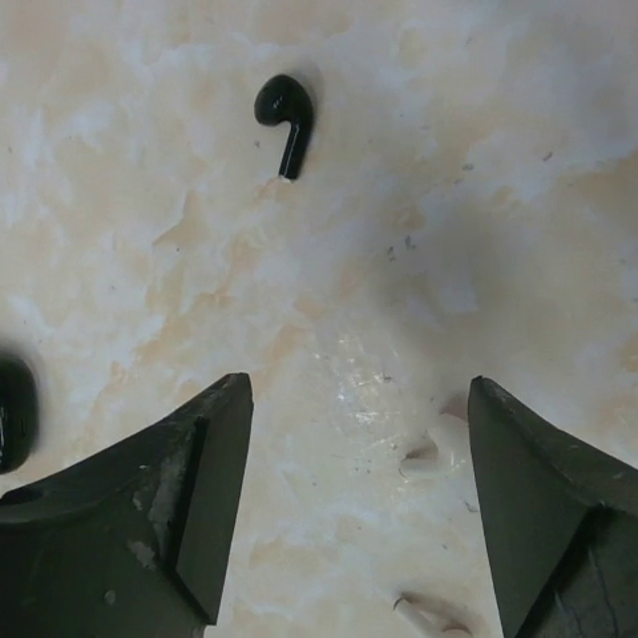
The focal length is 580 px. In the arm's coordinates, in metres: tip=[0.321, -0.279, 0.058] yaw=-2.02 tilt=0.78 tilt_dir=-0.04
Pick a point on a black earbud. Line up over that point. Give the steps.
Black earbud: at (285, 105)
Spot straight below the gripper: (401, 359)
Error right in the image ~ -0.034 m
Error up in the image ~ 0.079 m
Image right, in the arm's axes = (cos(yaw), sin(yaw)) = (cos(-2.02), sin(-2.02)) = (-0.434, -0.901)
Image up, in the arm's axes = (-sin(yaw), cos(yaw)) = (0.901, -0.434)
Move = error right * image right + error up * image up = -0.034 * (-0.434, -0.901) + 0.079 * (0.901, -0.434) = (0.086, -0.004) m
New position = tip + move = (0.321, -0.279) + (0.086, -0.004) = (0.407, -0.283) m
Distance to move = sqrt(0.086**2 + (-0.004)**2) = 0.086 m
Lined up before moving (within 0.02 m)? 0.086 >= 0.02, so no
